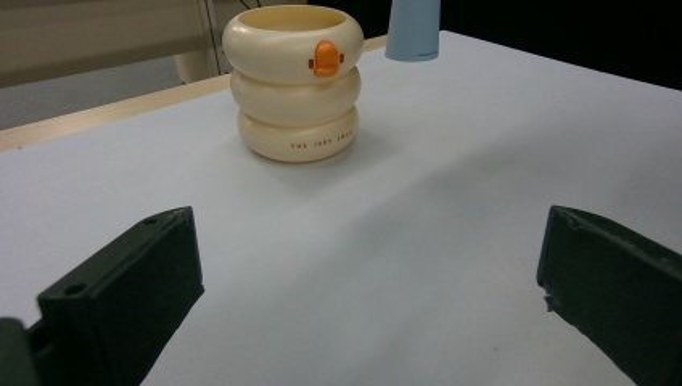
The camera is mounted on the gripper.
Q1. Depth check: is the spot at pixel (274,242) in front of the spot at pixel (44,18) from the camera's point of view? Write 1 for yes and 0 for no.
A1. 1

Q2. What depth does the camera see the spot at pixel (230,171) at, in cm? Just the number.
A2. 27.6

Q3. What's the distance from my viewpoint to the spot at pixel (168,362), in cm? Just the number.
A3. 16.2

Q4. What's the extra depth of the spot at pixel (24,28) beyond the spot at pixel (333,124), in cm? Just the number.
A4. 90.6

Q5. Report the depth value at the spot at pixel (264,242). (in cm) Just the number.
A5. 22.1

